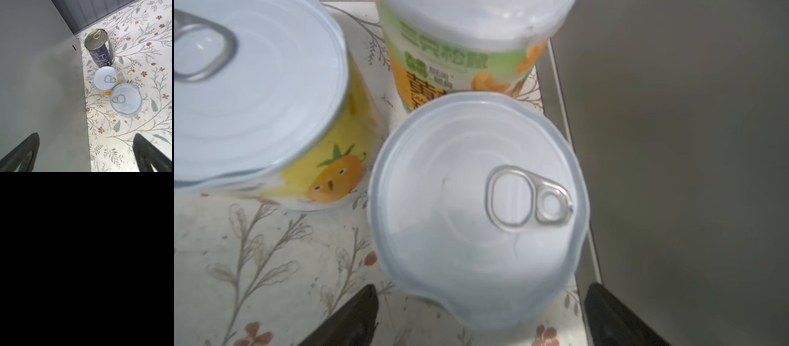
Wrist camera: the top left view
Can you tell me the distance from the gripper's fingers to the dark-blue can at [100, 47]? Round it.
approximately 24 cm
